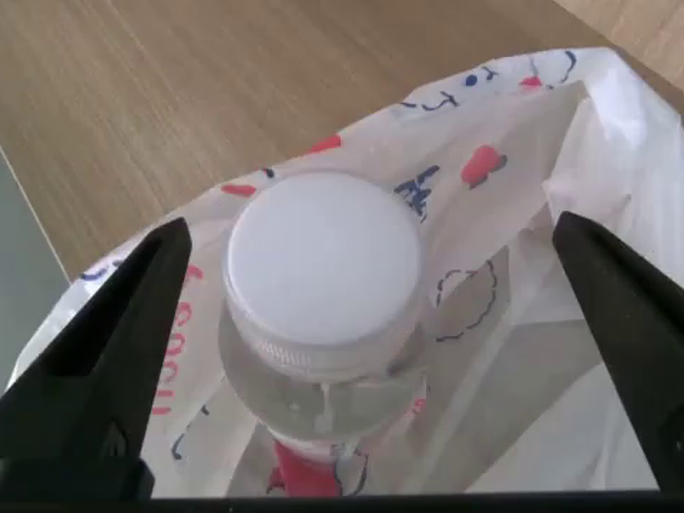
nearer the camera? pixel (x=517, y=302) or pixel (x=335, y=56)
Pixel (x=517, y=302)
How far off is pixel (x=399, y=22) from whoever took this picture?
43.3 centimeters
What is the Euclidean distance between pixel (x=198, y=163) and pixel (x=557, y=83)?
23.9 centimeters
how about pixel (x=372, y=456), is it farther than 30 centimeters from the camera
No
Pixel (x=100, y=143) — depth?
34.3 centimeters
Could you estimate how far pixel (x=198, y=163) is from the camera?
33.9 centimeters
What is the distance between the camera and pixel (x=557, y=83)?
23.3 centimeters
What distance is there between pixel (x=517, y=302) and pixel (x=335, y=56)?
25.9 centimeters
